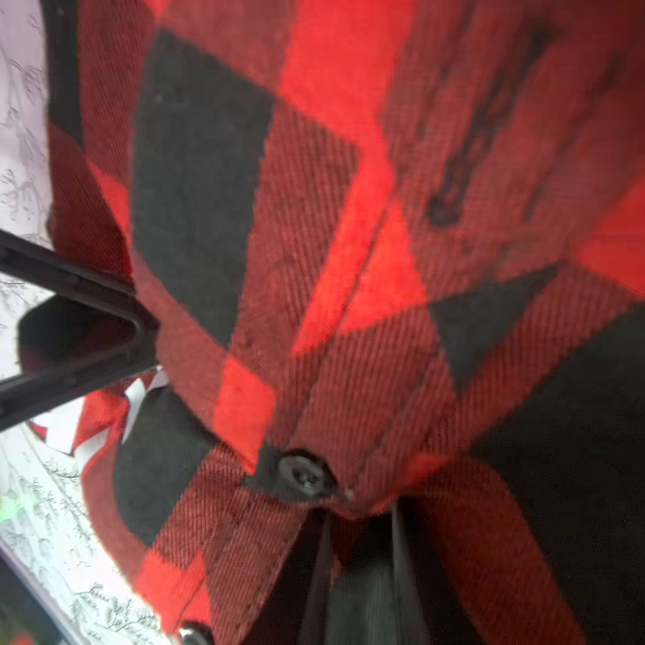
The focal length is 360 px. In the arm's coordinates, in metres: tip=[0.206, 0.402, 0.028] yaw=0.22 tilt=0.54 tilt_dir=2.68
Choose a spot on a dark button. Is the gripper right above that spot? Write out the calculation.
Dark button: at (305, 474)
Where the gripper would land: (359, 521)
Error right in the image ≈ -0.007 m
Error up in the image ≈ 0.019 m
Image right, in the arm's axes = (cos(yaw), sin(yaw)) = (cos(0.22), sin(0.22)) = (0.976, 0.218)
Image up, in the arm's axes = (-sin(yaw), cos(yaw)) = (-0.218, 0.976)
Move = error right × image right + error up × image up = -0.007 × (0.976, 0.218) + 0.019 × (-0.218, 0.976) = (-0.011, 0.017) m
Goal = tip + move = (0.206, 0.402) + (-0.011, 0.017) = (0.195, 0.419) m
Distance to move = √((-0.011)² + 0.017²) = 0.02025 m
Lined up (within 0.02 m)? 0.02025 ≥ 0.02, so no
